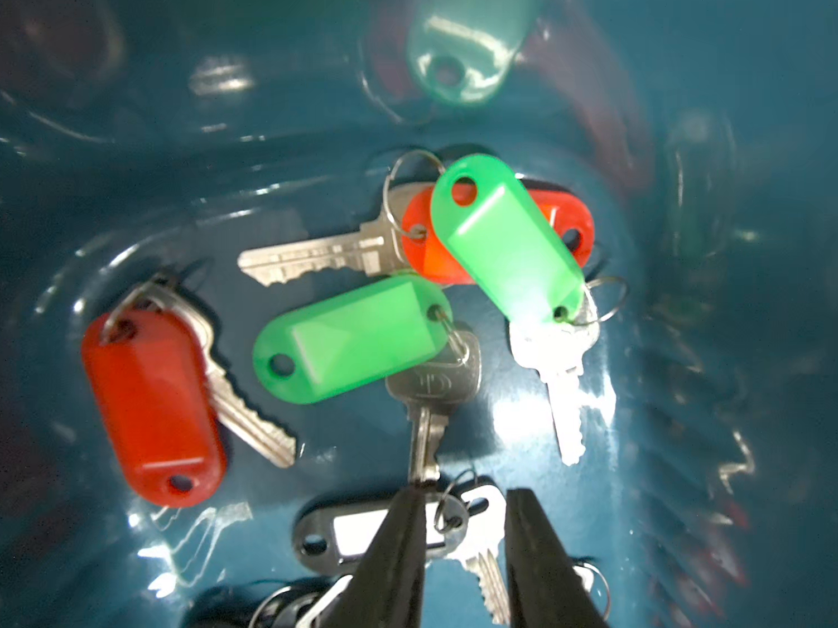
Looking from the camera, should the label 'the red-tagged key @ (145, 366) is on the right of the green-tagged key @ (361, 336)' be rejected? Yes.
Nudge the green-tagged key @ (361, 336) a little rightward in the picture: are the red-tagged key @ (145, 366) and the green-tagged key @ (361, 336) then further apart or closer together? Further apart.
